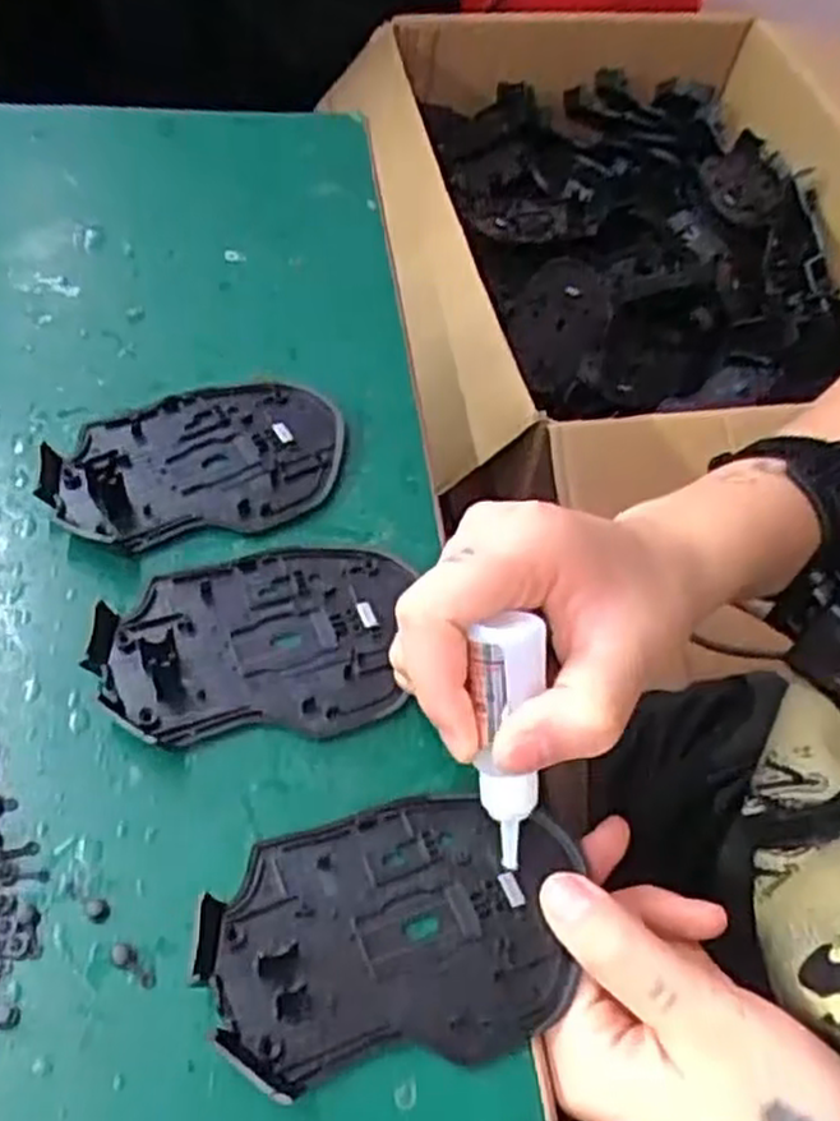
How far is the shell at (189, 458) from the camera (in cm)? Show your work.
Edge pixels: (34, 491), (346, 442)
Real span ≈ 12.1 cm
Apparent span = √((346 − 34)² + (491 − 442)²) = 316 px
Focal length ≈ 920 px
Distance from the camera = focal length × real span ÷ apparent span = 920 × 12.1 ÷ 316 = 35.2 cm
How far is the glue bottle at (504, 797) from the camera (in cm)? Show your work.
Edge pixels: (506, 613), (506, 871)
Real span ≈ 7.5 cm
Apparent span = 871 − 613 = 258 px
Distance from the camera = focal length × real span ÷ apparent span = 920 × 7.5 ÷ 258 = 26.7 cm
